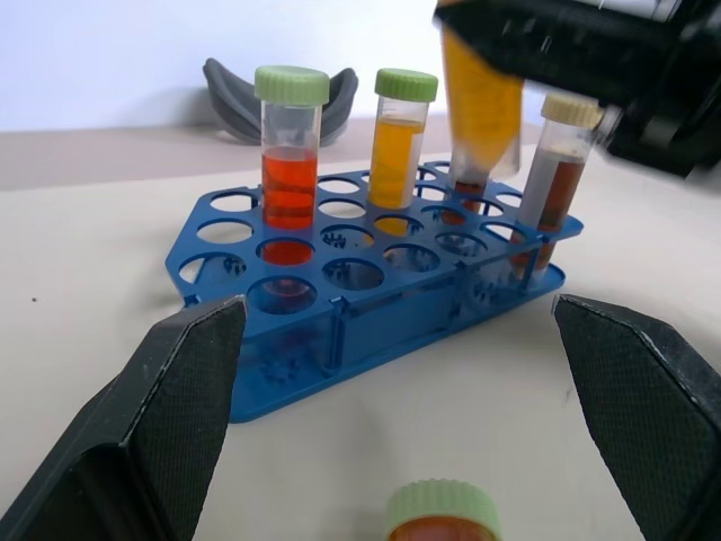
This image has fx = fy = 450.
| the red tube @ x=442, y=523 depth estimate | 4.9 in |
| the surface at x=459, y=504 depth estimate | 5.0 in |
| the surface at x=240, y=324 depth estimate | 3.8 in |
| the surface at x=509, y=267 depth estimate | 10.3 in |
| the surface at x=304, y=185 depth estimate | 8.8 in |
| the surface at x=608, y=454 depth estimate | 3.2 in |
